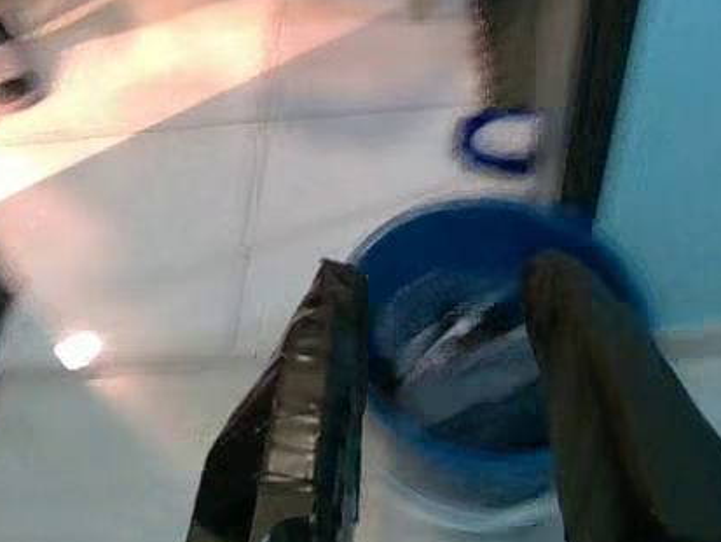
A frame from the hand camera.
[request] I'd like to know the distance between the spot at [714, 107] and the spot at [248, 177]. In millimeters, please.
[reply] 780 millimeters
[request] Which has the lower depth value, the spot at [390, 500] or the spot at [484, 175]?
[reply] the spot at [390, 500]
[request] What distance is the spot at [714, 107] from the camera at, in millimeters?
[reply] 573 millimeters
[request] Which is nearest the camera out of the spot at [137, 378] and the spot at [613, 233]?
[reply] the spot at [613, 233]
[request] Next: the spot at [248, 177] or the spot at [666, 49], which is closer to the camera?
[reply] the spot at [666, 49]
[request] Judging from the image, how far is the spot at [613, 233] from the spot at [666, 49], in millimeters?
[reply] 235 millimeters
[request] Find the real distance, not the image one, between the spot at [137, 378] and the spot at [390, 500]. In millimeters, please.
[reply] 376 millimeters
